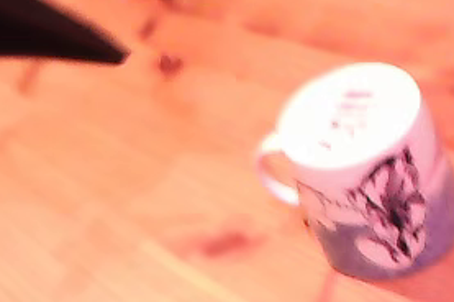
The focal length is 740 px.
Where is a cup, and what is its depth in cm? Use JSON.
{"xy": [376, 187], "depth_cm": 34.3}
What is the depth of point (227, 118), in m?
0.533
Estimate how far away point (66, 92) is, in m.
0.647
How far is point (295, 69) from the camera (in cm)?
54.1
